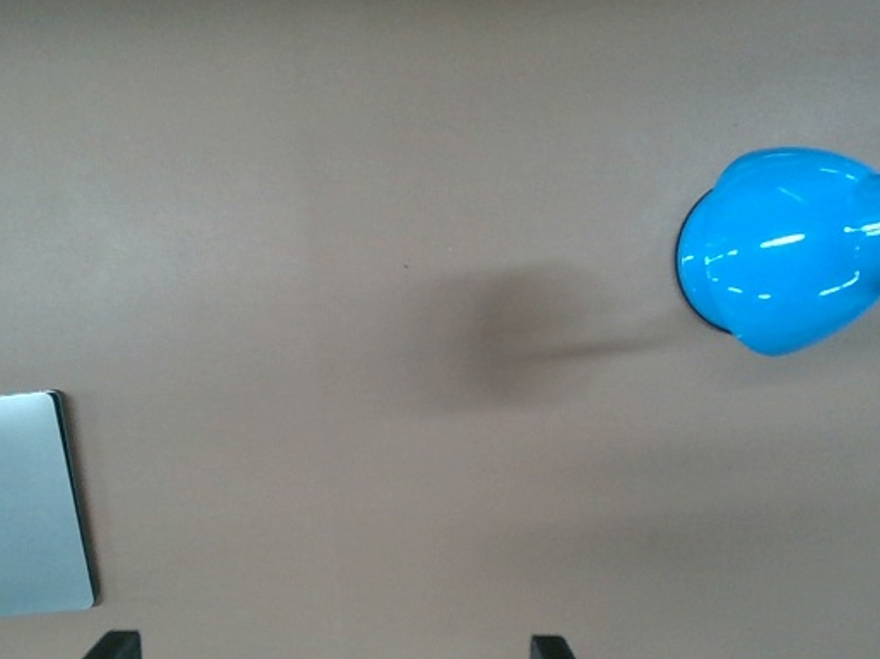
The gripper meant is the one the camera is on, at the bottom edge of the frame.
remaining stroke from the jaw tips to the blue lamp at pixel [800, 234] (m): 0.198
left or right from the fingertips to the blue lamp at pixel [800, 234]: right
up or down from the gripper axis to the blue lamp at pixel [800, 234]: up
